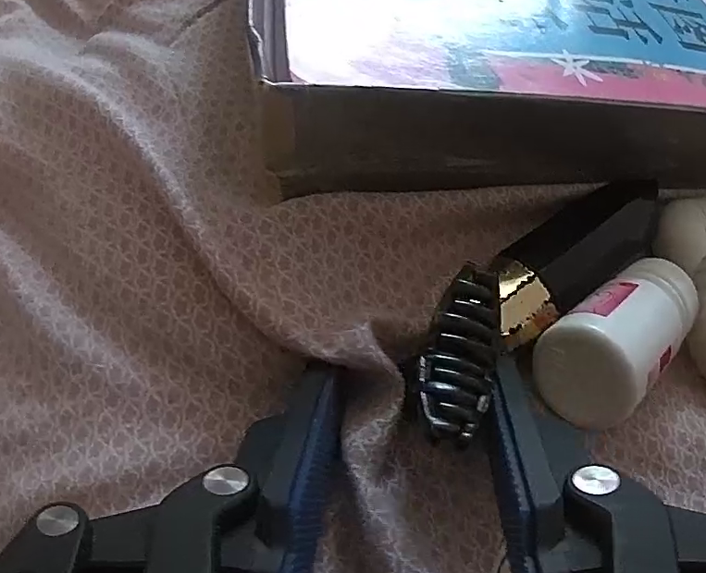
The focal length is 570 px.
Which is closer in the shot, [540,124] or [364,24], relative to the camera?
[540,124]

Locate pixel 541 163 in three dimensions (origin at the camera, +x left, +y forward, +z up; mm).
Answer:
(-51, 145, 33)

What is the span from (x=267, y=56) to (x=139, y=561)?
0.115 metres

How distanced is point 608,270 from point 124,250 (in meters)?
0.121

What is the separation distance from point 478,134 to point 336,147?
0.035 metres

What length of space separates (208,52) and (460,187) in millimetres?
97

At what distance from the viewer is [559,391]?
0.117m

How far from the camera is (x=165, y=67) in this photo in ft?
0.540

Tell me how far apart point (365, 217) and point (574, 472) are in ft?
0.276

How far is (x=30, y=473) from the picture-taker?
0.332 ft

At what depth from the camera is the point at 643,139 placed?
140 mm

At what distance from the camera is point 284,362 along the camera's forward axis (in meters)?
0.120

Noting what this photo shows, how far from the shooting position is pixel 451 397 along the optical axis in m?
0.106

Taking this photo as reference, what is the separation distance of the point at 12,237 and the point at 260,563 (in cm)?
10.6

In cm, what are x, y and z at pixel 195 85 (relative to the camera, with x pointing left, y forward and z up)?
(5.0, 16.4, 6.1)

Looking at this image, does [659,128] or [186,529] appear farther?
[659,128]

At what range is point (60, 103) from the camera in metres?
0.137

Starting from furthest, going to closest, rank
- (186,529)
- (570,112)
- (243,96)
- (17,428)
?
(243,96), (570,112), (17,428), (186,529)

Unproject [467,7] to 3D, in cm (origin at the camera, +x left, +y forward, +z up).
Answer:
(-4.2, 19.6, 10.6)

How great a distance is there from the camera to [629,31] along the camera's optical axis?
0.203 meters

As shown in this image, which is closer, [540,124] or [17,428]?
[17,428]

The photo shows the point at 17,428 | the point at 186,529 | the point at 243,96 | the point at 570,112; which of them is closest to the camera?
the point at 186,529

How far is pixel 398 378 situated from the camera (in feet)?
0.376
